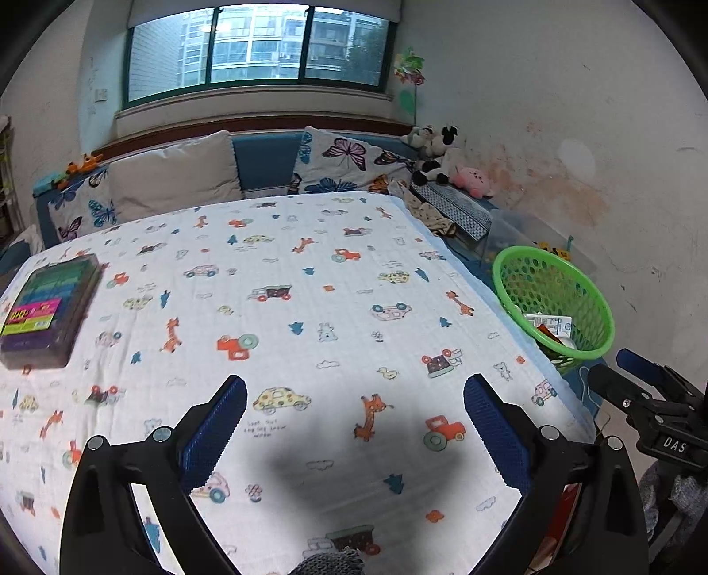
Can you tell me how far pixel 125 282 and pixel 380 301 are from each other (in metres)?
0.385

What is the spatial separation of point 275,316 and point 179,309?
0.414 feet

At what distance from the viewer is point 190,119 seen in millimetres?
1250

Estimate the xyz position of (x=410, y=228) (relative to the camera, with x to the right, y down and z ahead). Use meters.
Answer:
(0.115, -0.145, 0.519)

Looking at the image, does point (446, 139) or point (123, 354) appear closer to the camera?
point (123, 354)

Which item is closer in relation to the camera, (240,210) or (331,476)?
(331,476)

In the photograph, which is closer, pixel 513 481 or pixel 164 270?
pixel 513 481

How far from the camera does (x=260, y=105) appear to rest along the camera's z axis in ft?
4.593

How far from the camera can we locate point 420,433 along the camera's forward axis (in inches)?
8.64

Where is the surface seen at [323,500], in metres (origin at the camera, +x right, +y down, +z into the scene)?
(-0.023, 0.152, 0.167)

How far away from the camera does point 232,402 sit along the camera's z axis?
9.4cm

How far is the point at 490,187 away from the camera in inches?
45.22

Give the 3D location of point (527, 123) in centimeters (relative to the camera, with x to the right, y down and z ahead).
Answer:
(78.1, -79.5, 83.0)

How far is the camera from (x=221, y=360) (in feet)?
0.816

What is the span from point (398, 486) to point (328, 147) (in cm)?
124.9

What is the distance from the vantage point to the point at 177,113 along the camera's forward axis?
3.883 ft

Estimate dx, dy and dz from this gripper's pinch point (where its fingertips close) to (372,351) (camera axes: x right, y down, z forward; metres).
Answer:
(0.021, 0.018, 0.153)

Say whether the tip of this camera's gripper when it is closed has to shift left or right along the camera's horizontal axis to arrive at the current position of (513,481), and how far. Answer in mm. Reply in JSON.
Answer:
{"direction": "right", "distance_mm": 49}

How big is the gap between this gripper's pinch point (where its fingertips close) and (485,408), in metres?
0.066

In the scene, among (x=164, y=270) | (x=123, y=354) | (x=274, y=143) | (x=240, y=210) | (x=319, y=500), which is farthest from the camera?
(x=274, y=143)

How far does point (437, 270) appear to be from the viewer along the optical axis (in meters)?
0.415

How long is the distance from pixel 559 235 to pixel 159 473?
1240 millimetres

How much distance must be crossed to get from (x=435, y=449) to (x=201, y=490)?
0.663 feet

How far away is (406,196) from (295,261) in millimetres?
969

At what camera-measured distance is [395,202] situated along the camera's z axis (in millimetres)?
617

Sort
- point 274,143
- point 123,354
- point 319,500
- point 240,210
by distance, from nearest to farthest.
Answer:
point 319,500
point 123,354
point 240,210
point 274,143

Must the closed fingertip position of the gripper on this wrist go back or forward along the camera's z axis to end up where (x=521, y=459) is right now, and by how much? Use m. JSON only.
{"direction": "back", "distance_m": 0.073}
